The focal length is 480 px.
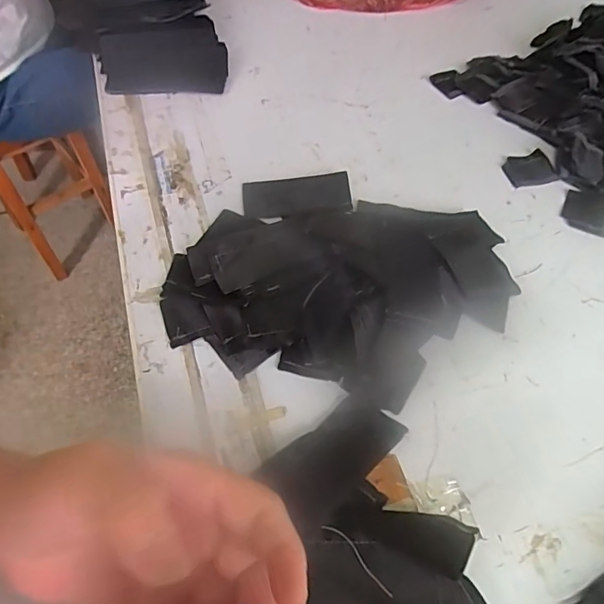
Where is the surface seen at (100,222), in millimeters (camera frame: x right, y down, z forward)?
(-645, -255, 1521)

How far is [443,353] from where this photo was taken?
0.412 m

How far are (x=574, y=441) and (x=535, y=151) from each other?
0.346 metres

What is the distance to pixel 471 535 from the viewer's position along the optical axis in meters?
0.319

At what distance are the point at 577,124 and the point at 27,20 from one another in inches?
38.74

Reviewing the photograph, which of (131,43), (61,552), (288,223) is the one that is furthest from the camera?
(131,43)

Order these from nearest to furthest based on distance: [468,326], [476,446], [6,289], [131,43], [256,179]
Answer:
[476,446], [468,326], [256,179], [131,43], [6,289]

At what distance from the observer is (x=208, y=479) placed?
0.192 metres

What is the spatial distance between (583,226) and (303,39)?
48.1cm

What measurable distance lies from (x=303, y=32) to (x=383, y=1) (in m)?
0.134

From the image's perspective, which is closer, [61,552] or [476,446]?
[61,552]

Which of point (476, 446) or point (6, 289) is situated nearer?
point (476, 446)

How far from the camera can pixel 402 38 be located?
0.696 meters

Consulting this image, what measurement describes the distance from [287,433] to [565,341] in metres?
0.264

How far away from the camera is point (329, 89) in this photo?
638mm

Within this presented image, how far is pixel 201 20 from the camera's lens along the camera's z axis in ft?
2.166

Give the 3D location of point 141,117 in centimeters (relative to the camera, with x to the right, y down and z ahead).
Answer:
(-20.4, -23.5, 60.6)

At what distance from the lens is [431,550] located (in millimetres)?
317

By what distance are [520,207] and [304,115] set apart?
287 millimetres

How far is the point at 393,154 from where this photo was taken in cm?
56.7

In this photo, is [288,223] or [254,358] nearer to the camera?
[254,358]

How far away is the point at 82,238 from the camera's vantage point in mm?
1493

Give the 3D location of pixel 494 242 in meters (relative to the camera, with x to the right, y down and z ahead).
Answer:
(0.188, -0.058, 0.464)
